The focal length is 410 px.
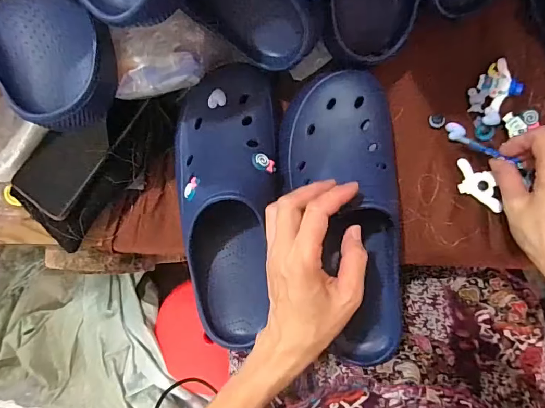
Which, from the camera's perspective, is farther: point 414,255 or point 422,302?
point 422,302

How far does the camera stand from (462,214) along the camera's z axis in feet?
1.409

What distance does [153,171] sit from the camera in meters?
0.476

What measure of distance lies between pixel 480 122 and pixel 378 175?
0.483 ft

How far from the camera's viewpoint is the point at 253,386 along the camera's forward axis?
32.4 centimetres

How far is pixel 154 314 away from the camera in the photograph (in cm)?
88.5

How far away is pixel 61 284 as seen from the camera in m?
0.991

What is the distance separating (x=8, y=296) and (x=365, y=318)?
0.947 m

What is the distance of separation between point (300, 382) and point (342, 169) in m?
0.234

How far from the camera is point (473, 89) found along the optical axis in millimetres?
433

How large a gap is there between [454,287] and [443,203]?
0.149m

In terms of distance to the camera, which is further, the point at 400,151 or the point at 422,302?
the point at 422,302

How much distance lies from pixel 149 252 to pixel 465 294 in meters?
0.393

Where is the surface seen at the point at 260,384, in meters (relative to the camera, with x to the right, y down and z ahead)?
(-0.009, 0.142, 0.321)

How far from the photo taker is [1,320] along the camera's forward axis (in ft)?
3.298

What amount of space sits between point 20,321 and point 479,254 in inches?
40.93

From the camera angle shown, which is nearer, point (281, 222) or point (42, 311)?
point (281, 222)

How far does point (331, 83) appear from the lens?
0.402 metres

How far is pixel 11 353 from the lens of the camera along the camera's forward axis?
1.007m

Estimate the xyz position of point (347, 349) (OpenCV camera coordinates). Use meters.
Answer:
(0.078, 0.151, 0.425)

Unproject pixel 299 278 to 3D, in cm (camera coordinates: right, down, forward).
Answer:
(2.0, 5.4, 29.8)

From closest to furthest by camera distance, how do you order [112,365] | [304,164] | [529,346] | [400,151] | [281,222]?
1. [281,222]
2. [304,164]
3. [400,151]
4. [529,346]
5. [112,365]

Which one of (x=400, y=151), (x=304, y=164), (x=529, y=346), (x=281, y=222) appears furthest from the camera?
(x=529, y=346)
